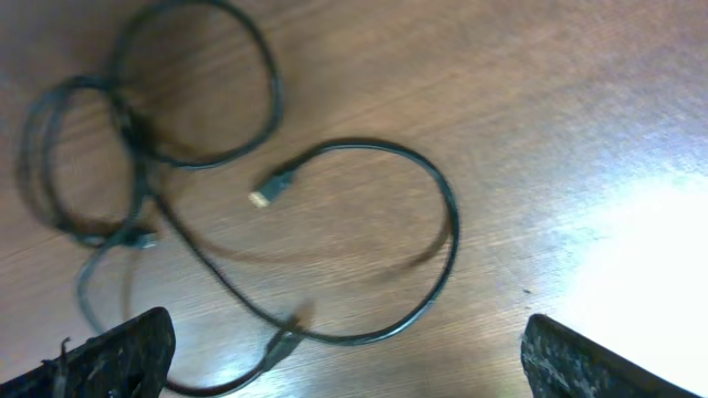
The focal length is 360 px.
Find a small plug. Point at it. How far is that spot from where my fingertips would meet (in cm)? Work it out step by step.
Where the fingertips would meet: at (350, 330), depth ~ 9.5 cm
Small plug: at (279, 181), depth ~ 25.5 cm
Ahead = object depth - fingertip depth = 25.5 - 9.5 = 16.0 cm
Right of the fingertips ~ -5.1 cm
Down from the fingertips ~ -4.7 cm
Distance = sqrt(ahead**2 + right**2 + down**2) = sqrt(16.0**2 + (-5.1)**2 + (-4.7)**2) = 17.4 cm
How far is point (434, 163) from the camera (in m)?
0.233
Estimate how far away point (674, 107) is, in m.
0.198
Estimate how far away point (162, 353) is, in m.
0.089
